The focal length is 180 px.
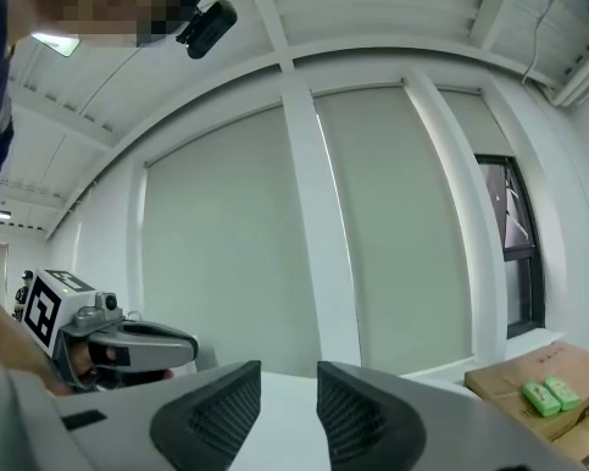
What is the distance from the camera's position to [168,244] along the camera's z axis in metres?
1.335

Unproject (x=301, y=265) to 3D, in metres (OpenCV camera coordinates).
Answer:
(0.044, 0.176, 1.077)

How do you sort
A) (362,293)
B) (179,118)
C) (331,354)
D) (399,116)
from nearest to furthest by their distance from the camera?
(331,354), (362,293), (399,116), (179,118)

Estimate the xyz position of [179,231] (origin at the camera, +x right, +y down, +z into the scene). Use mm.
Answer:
(-905, -56, 1332)

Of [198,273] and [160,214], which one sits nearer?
[198,273]

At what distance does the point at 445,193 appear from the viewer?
1.010 metres

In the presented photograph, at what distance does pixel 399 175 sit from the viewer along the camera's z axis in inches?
43.21

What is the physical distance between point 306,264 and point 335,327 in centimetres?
39.7

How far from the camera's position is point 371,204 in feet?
3.589

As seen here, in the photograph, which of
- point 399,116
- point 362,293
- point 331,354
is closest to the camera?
point 331,354

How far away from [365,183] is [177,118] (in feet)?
5.419

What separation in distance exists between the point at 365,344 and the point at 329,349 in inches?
9.53

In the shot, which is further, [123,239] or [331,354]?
[123,239]

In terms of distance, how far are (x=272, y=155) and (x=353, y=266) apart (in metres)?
0.930

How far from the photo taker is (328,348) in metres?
0.844

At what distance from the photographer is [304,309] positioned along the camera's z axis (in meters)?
1.017

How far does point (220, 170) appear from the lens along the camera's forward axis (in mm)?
1359

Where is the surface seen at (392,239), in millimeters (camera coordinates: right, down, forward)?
(577, 13, 1024)

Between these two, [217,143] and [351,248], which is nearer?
[351,248]

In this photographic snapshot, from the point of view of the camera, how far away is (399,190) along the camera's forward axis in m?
1.076

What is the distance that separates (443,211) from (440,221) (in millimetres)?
70

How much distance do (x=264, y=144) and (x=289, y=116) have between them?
27.0 centimetres

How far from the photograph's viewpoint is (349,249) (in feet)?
3.464
